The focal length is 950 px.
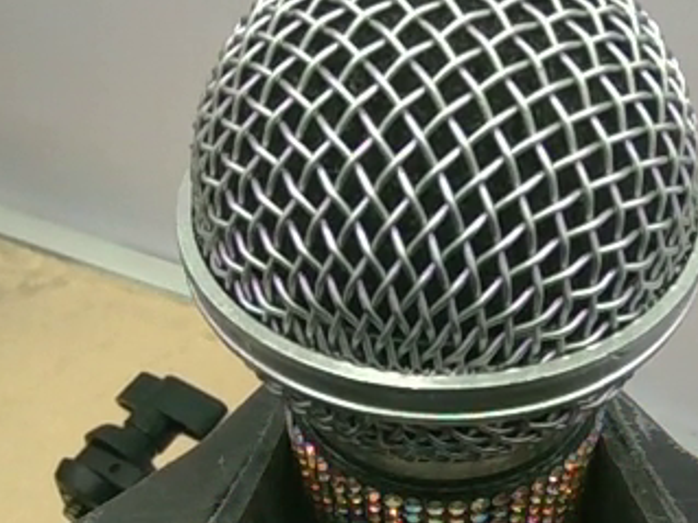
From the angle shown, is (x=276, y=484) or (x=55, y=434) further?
(x=55, y=434)

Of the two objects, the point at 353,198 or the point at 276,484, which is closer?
the point at 353,198

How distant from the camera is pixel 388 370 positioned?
0.086 metres

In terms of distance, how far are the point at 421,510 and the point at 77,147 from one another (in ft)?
1.769

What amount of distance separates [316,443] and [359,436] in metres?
0.011

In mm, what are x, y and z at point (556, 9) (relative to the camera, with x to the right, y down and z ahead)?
(19, -23, 84)

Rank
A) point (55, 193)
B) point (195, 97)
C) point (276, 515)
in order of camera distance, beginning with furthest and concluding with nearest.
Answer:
point (55, 193) > point (195, 97) > point (276, 515)

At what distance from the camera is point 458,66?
0.081 meters

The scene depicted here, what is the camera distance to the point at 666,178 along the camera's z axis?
0.085 m

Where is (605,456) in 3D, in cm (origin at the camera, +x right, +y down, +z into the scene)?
(3.0, 2.3, 10.9)

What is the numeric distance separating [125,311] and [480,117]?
0.559 meters

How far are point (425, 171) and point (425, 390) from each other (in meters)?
0.019

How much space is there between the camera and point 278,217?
85 mm

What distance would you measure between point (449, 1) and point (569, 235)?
0.076 ft

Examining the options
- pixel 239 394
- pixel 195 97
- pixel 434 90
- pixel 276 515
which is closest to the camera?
pixel 434 90

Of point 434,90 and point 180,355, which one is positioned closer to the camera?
point 434,90

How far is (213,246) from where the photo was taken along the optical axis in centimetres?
9.1

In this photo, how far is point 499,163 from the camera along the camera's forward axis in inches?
3.12

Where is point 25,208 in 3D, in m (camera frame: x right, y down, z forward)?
(-0.211, -0.034, 0.652)

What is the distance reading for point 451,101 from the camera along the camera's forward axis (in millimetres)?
80

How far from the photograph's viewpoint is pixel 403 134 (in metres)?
0.081

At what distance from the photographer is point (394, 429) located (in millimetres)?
91
